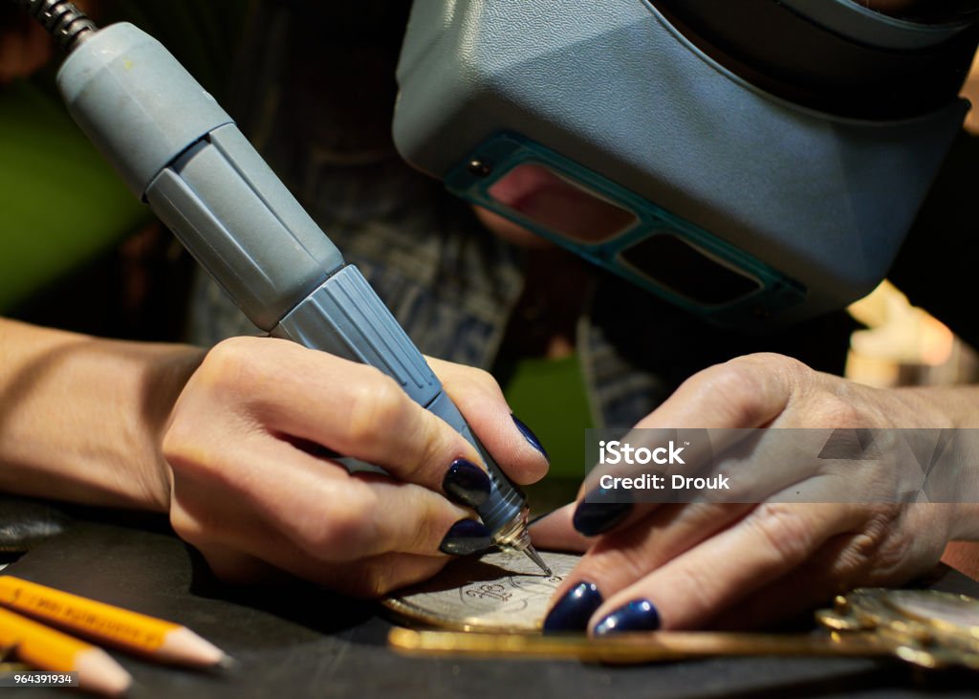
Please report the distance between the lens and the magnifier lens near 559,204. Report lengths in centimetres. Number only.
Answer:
29.5
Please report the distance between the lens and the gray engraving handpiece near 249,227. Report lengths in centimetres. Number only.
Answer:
22.6
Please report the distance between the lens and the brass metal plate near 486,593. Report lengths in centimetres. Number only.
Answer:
23.4
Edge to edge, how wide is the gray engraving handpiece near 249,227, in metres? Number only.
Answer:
0.025
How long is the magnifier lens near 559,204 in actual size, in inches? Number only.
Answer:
1.6
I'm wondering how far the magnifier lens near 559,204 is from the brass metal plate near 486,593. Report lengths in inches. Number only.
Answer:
4.6
